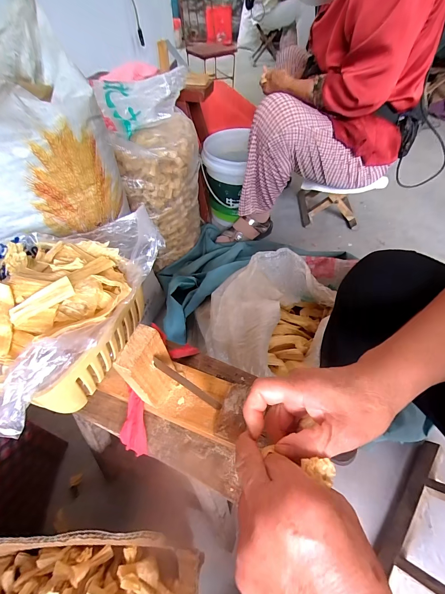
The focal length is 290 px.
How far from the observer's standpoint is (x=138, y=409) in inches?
12.21

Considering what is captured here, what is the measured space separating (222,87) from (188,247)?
2.774 ft

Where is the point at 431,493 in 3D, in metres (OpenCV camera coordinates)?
(0.398, 0.374, 0.544)

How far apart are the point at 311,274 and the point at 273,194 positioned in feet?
1.144

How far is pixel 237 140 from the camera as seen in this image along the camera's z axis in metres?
1.056

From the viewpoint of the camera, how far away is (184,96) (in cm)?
83.2

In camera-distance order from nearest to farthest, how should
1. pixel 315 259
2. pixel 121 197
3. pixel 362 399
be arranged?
1. pixel 362 399
2. pixel 121 197
3. pixel 315 259

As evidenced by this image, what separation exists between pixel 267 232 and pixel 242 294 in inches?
20.54

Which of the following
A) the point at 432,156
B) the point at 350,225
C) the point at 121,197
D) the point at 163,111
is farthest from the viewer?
the point at 432,156

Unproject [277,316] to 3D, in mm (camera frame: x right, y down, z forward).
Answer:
(84, 30, 438)

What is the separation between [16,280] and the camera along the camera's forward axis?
11.14 inches

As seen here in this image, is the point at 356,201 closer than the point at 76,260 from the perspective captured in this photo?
No

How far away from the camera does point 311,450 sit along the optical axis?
0.679ft

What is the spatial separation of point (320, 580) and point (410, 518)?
21.10 inches

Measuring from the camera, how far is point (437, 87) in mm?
1624

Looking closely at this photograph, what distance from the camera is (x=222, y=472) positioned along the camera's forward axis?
11.33 inches

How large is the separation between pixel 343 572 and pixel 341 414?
0.090 metres

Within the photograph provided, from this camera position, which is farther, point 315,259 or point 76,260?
point 315,259

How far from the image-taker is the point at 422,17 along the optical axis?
0.604 meters

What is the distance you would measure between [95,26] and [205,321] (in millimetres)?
1379

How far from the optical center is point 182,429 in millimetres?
313

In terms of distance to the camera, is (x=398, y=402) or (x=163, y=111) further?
(x=163, y=111)

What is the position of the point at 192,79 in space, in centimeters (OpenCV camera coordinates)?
(-8.6, -62.2, 81.4)
